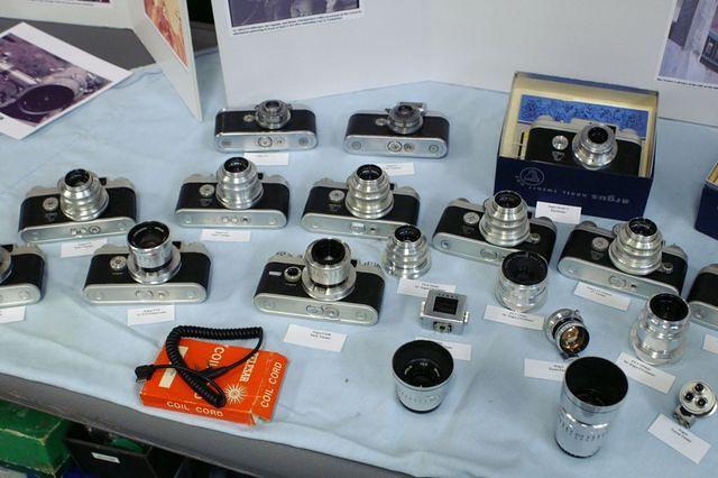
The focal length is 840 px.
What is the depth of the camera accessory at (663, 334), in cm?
82.0
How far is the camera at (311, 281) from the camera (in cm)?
88.3
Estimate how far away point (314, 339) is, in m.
0.86
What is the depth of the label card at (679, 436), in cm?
77.0
